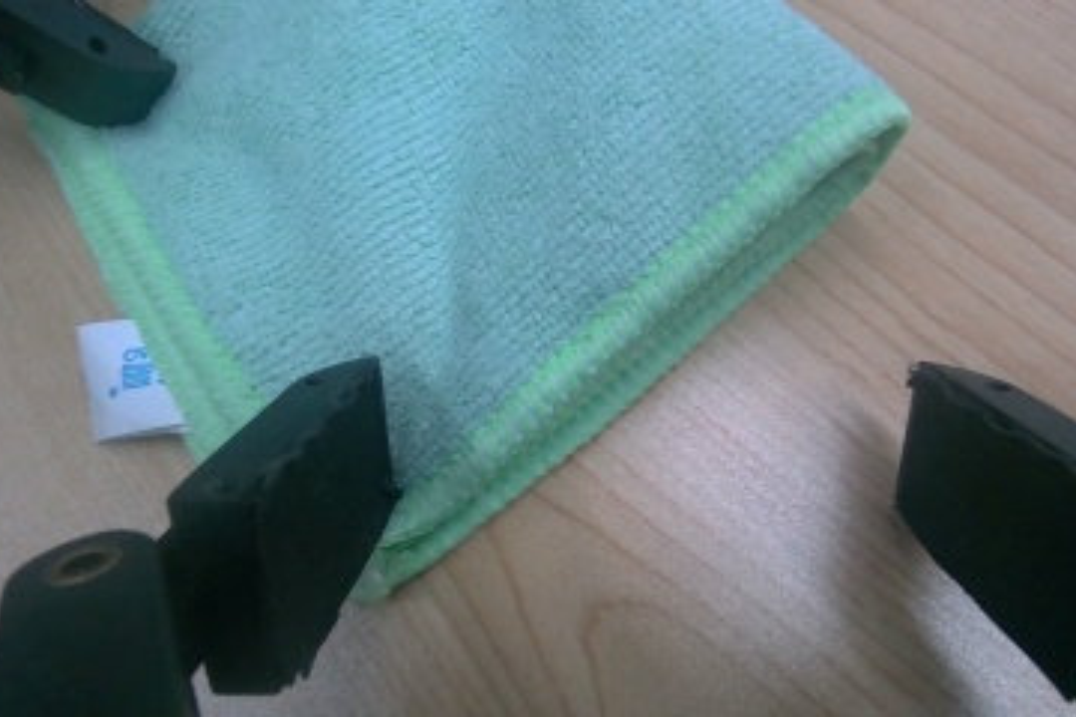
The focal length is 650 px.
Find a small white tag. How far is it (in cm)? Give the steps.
Pixel: (130, 395)
Endpoints: (121, 322), (139, 434)
Span in the image = sqrt((139 - 121)^2 + (434 - 322)^2) = 113 px
Real span ≈ 1.9 cm
Distance = focal length * real span / span in the image = 650 * 1.9 / 113 = 10.9 cm
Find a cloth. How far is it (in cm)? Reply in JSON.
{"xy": [479, 189], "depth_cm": 10.5}
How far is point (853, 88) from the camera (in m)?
0.094
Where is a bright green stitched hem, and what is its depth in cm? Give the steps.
Pixel: (718, 264)
Endpoints: (357, 590), (898, 102)
Span in the image = sqrt((898 - 357)^2 + (590 - 102)^2) = 729 px
Real span ≈ 10.6 cm
Distance = focal length * real span / span in the image = 650 * 10.6 / 729 = 9.5 cm
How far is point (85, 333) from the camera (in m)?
0.117
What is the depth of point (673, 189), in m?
0.098
